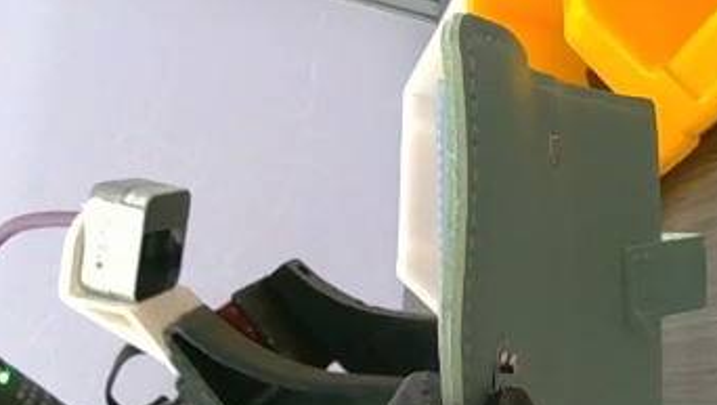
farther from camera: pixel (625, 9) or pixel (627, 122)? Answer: pixel (625, 9)
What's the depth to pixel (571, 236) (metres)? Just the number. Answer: 0.167
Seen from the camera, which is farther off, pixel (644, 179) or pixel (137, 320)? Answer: pixel (137, 320)
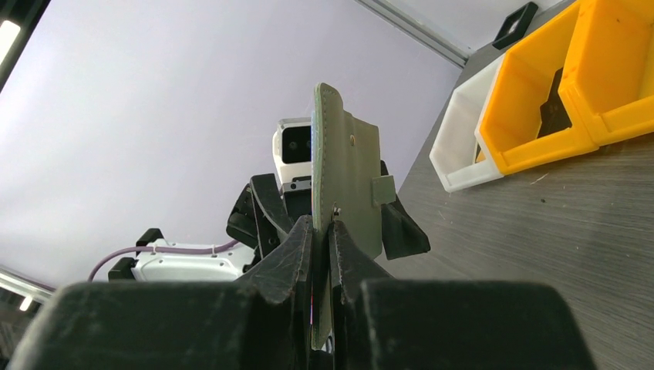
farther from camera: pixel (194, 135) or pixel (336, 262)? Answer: pixel (194, 135)
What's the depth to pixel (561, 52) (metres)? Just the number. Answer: 0.423
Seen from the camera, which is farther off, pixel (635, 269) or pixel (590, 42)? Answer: pixel (590, 42)
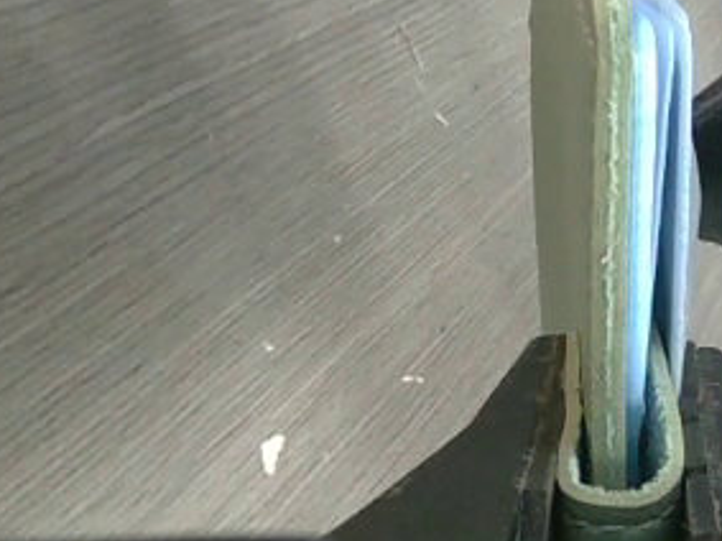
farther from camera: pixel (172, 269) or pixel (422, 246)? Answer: pixel (422, 246)
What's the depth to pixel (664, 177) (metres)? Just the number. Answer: 0.109
